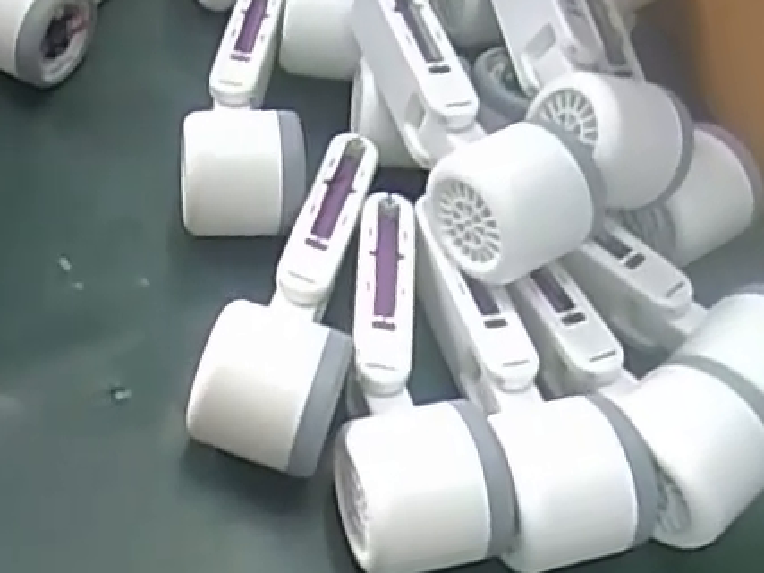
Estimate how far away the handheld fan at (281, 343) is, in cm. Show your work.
Edges: (352, 132), (242, 460)
Real span ~ 14.8 cm
Span in the image = sqrt((352 - 242)**2 + (460 - 132)**2) = 346 px
Focal length ~ 1060 px
Depth = focal length * real span / span in the image = 1060 * 14.8 / 346 = 45.3 cm
